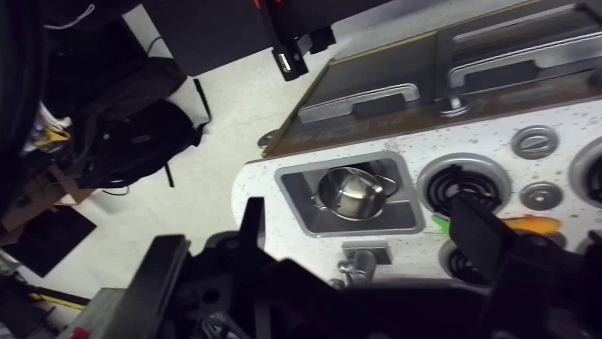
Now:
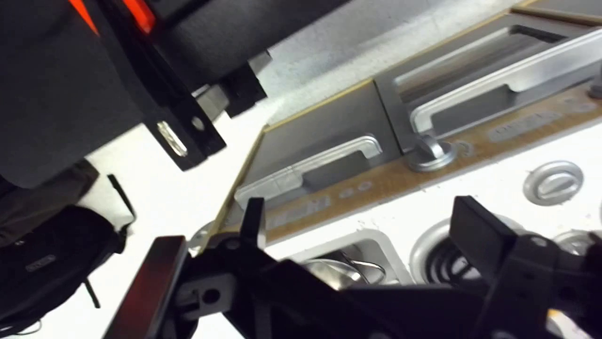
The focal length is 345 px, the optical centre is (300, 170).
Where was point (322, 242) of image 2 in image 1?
[355, 154]
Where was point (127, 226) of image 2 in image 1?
[203, 125]
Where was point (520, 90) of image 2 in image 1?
[544, 67]
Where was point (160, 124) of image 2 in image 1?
[279, 55]
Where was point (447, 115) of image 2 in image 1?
[479, 77]
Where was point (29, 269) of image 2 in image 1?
[133, 142]
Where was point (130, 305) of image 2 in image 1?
on the gripper
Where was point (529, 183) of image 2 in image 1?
[515, 139]
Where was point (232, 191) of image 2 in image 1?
[296, 108]
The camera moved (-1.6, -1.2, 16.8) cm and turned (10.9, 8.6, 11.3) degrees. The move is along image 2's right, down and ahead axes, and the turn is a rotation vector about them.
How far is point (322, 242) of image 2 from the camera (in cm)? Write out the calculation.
Match in image 1: (355, 154)
Lens distortion: small
With the camera's turn undone = (355, 154) rotated by (-10.9, -8.6, -11.3) degrees = (305, 214)
Parallax in y = 214 − 242 = -28 px
Pixels from centre = 214 − 170 = 44 px
Depth = (focal length × move down − pixels from centre × move ahead) / parallax = (345 × (-1.2) − 44 × 16.8) / (-28) = (-414 − 739.2) / (-28) = -1153.2 / (-28) = 41.2 cm
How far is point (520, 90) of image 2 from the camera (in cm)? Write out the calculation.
Match in image 1: (544, 67)
Lens distortion: small
With the camera's turn undone = (544, 67) rotated by (-10.9, -8.6, -11.3) degrees = (450, 106)
Parallax in x = 450 − 520 = -70 px
Pixels from centre = 450 − 300 = 150 px
Depth = (focal length × move right − pixels from centre × move ahead) / parallax = (345 × (-1.6) − 150 × 16.8) / (-70) = (-552 − 2520) / (-70) = -3072 / (-70) = 43.9 cm
